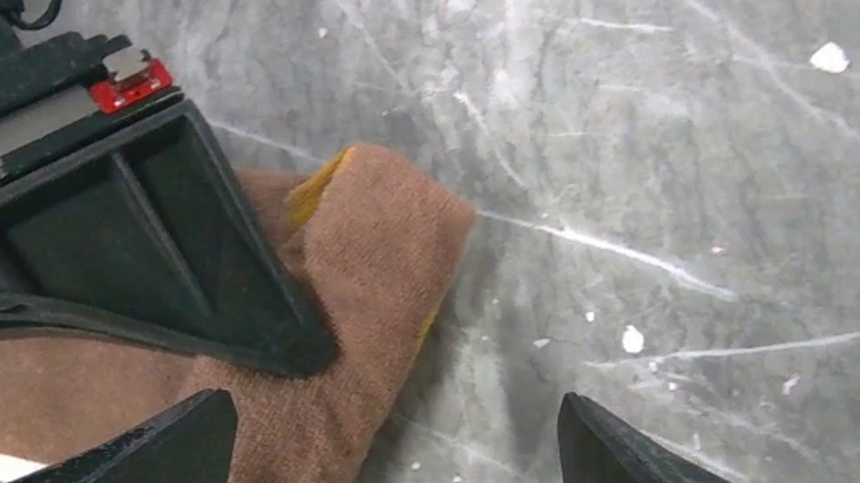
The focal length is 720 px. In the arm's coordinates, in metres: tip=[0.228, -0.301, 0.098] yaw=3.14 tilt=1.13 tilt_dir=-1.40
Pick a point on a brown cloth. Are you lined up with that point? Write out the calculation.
Brown cloth: at (35, 397)
Going straight down, the gripper lands at: (502, 437)
Offset right in the image: about -0.169 m
Offset up in the image: about 0.014 m
Image right, in the arm's axes = (cos(yaw), sin(yaw)) = (cos(3.14), sin(3.14)) = (-1.000, 0.002)
Image up, in the arm's axes = (-sin(yaw), cos(yaw)) = (-0.002, -1.000)
Move = offset right * image right + offset up * image up = -0.169 * (-1.000, 0.002) + 0.014 * (-0.002, -1.000) = (0.169, -0.014) m
Goal = tip + move = (0.228, -0.301) + (0.169, -0.014) = (0.397, -0.315) m
Distance to move = sqrt(0.169^2 + (-0.014)^2) = 0.170 m
Lined up (within 0.02 m)? 0.170 >= 0.02, so no
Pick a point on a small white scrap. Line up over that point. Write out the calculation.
Small white scrap: at (827, 58)
Going straight down, the gripper lands at: (502, 437)
Offset right in the image: about 0.106 m
Offset up in the image: about 0.115 m
Image right, in the arm's axes = (cos(yaw), sin(yaw)) = (cos(3.14), sin(3.14)) = (-1.000, 0.002)
Image up, in the arm's axes = (-sin(yaw), cos(yaw)) = (-0.002, -1.000)
Move = offset right * image right + offset up * image up = 0.106 * (-1.000, 0.002) + 0.115 * (-0.002, -1.000) = (-0.106, -0.115) m
Goal = tip + move = (0.228, -0.301) + (-0.106, -0.115) = (0.122, -0.416) m
Distance to move = sqrt((-0.106)^2 + (-0.115)^2) = 0.156 m
Lined up to begin with (within 0.02 m)? 0.156 >= 0.02, so no
